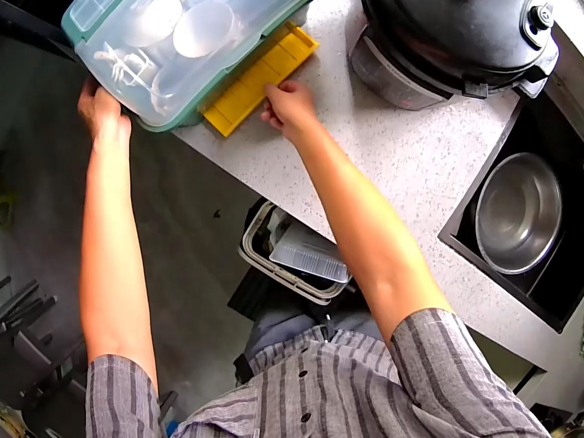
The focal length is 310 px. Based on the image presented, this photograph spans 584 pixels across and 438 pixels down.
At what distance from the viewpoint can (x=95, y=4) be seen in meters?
0.28

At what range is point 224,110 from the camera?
52.1 centimetres

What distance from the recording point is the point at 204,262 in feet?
4.43

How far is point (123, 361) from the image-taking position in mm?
267

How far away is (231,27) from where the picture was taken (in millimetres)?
383

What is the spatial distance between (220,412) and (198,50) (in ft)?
1.57

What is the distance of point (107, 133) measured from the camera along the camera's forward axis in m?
0.34

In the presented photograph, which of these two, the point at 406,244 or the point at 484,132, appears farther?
the point at 484,132

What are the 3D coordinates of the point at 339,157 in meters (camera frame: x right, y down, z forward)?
(0.060, -0.079, 0.389)

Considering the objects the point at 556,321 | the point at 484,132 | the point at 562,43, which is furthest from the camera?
the point at 556,321

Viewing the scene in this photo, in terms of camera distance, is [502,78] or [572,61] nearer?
[502,78]

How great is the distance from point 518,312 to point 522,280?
0.807 ft

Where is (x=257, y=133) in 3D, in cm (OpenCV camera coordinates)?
(-6.4, -15.4, 54.4)

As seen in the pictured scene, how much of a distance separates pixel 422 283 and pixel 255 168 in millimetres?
365

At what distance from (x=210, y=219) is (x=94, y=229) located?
105.4cm

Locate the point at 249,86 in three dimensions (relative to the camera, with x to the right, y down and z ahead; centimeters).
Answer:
(-8.0, -23.2, 51.1)

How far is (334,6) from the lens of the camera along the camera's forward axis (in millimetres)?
494

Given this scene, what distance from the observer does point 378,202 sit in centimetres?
34.5

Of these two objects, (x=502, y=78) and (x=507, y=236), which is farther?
(x=507, y=236)

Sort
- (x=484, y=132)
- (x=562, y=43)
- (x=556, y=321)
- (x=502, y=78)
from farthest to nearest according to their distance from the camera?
1. (x=556, y=321)
2. (x=484, y=132)
3. (x=562, y=43)
4. (x=502, y=78)

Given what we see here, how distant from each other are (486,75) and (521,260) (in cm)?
65.0

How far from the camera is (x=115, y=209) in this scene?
0.33 meters

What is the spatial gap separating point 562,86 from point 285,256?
75.0 centimetres
